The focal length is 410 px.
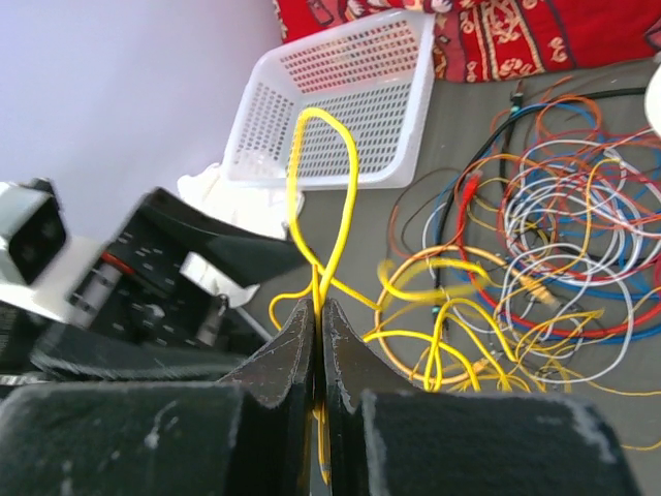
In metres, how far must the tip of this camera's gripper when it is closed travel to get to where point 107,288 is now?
0.165

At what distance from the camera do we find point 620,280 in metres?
0.395

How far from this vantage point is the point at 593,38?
1.467ft

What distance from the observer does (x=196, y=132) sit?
76.7 cm

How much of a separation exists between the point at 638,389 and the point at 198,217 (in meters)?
0.416

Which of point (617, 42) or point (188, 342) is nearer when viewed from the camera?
point (188, 342)

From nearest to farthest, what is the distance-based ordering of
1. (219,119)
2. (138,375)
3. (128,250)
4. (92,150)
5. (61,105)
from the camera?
1. (138,375)
2. (128,250)
3. (61,105)
4. (92,150)
5. (219,119)

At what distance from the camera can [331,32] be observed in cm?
62.7

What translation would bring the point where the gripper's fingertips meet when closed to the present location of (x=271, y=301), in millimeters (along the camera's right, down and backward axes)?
(-95, 63, -527)

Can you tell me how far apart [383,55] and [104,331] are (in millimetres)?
565

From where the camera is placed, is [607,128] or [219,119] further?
[219,119]

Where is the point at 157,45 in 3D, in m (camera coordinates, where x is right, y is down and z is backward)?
(-0.286, -0.340, -0.663)

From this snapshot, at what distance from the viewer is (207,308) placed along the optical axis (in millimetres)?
301

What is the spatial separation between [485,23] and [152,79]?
0.526m

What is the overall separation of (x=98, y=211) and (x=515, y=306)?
67.9cm

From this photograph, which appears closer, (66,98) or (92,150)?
(66,98)

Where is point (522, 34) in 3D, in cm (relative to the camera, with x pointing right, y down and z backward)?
(23.1, -26.1, -48.2)

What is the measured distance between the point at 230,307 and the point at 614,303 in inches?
22.09

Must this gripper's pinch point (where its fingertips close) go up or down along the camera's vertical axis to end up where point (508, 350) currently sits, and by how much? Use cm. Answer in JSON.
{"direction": "down", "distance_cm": 8.8}

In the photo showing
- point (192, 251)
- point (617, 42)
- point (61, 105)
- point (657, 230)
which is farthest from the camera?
point (61, 105)

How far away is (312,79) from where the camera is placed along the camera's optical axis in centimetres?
72.7

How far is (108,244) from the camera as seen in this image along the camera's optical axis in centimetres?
25.3

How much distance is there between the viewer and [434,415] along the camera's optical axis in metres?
0.033

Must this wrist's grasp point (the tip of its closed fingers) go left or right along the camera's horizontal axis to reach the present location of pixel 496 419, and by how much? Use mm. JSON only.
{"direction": "right", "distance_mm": 17}

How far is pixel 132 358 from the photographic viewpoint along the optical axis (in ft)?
0.678

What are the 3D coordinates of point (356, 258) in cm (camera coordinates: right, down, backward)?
(3.9, 1.1, -59.9)

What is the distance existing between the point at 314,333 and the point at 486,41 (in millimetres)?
540
